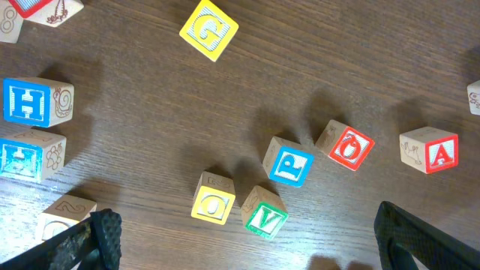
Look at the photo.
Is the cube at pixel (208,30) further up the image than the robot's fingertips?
yes

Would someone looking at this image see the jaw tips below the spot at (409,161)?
yes

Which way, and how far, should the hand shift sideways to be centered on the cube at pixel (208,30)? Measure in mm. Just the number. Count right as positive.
-21

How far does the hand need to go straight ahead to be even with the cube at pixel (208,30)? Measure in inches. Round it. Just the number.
4

